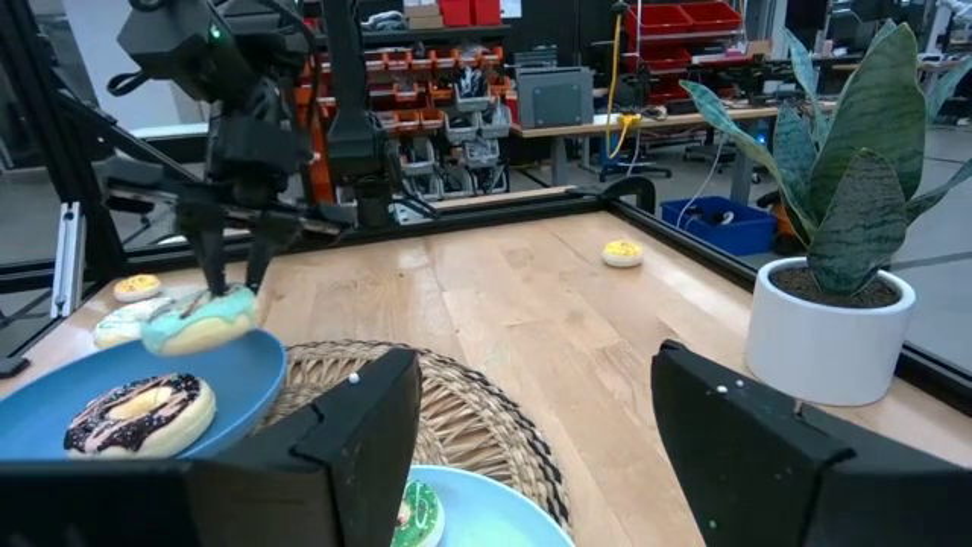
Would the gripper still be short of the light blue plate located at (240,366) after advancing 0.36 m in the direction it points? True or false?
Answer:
false
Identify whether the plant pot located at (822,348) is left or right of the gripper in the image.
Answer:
right
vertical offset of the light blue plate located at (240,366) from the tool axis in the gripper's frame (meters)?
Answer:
0.148 m down
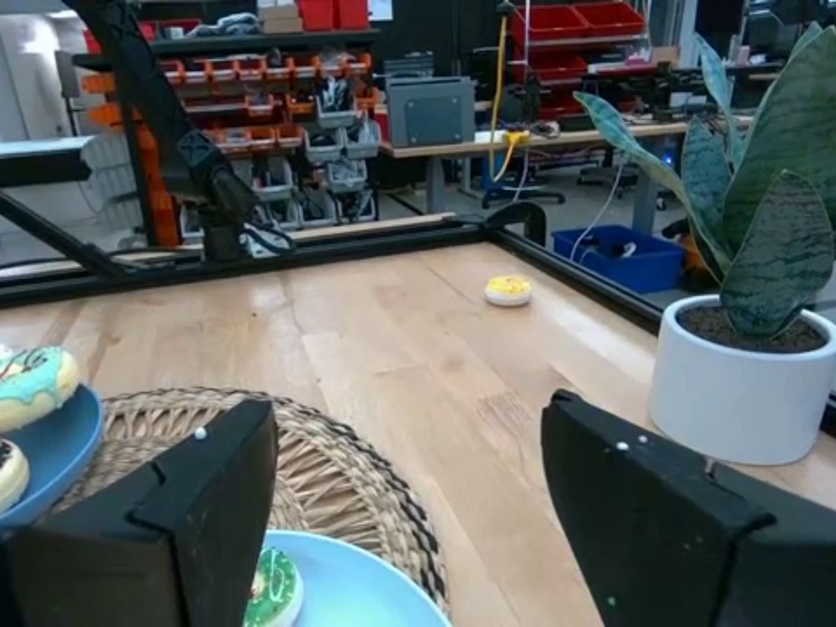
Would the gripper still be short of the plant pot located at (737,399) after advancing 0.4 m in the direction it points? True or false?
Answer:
false
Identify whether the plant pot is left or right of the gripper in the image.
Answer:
right
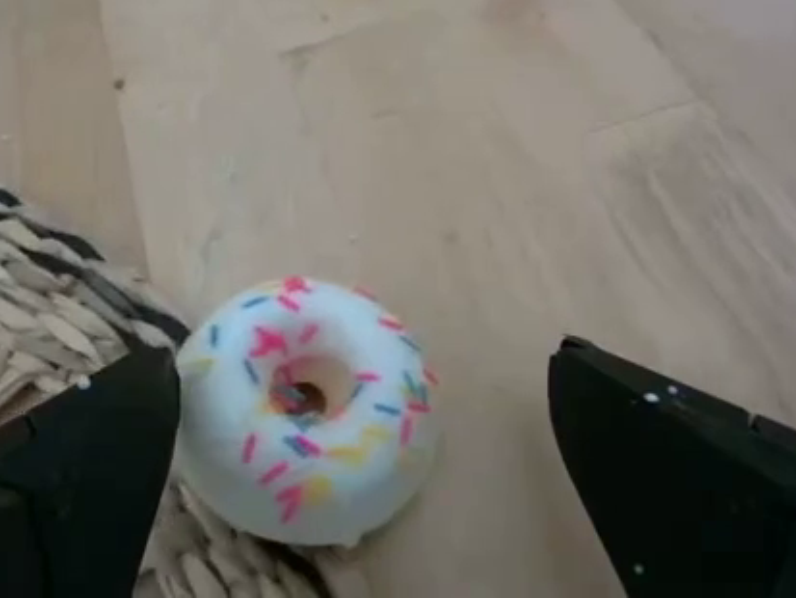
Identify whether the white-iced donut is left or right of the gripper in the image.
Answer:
left
